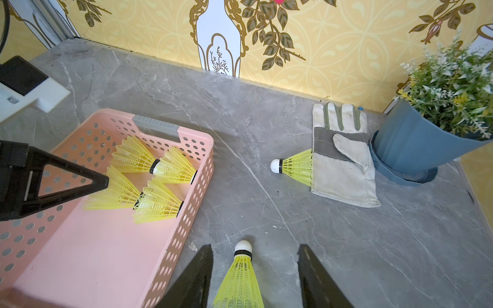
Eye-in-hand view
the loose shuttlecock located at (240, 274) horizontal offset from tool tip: Left: 1.6 centimeters.
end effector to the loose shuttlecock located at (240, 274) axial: 7.3 centimeters.
